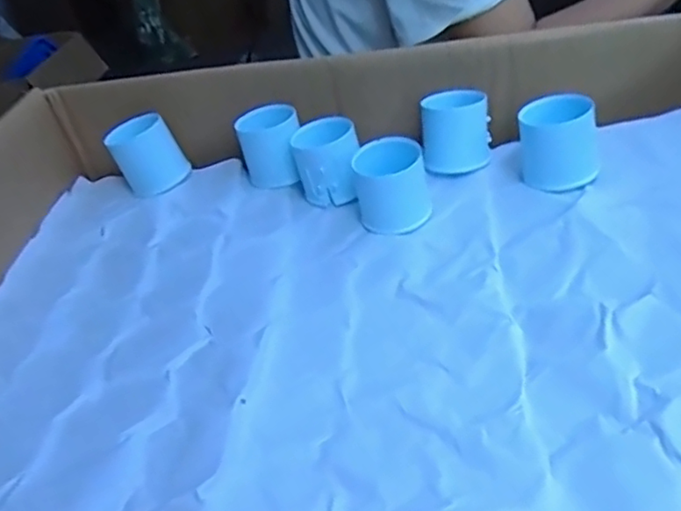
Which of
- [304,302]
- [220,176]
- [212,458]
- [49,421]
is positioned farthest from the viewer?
[220,176]

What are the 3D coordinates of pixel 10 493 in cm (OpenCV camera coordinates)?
(-16.7, 12.0, 30.6)

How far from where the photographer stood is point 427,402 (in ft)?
1.124

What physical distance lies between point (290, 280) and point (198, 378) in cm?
10.2

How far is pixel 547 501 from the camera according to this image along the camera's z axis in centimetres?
27.2

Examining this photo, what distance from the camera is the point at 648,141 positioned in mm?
464

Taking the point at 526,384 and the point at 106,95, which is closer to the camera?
the point at 526,384

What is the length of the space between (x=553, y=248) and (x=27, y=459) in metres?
0.337

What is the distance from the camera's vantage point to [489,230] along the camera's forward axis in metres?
0.439

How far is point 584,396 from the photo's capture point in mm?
318

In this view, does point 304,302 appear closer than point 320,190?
Yes

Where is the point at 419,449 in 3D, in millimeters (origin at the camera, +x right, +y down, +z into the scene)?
(41, 101, 313)

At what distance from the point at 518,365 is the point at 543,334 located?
0.029 m

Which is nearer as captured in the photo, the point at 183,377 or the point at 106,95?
the point at 183,377

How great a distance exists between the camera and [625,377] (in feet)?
1.039

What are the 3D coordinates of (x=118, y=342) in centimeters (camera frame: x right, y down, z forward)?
(-14.9, 5.9, 40.8)

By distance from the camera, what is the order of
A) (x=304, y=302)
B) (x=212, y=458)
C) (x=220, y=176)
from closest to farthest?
(x=212, y=458), (x=304, y=302), (x=220, y=176)

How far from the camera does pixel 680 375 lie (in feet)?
1.003

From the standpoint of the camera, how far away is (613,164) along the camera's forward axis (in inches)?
17.95

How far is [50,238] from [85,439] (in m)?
0.219

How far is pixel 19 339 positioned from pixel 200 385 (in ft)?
0.480

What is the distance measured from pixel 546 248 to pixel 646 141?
0.138m

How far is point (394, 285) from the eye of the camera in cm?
42.5
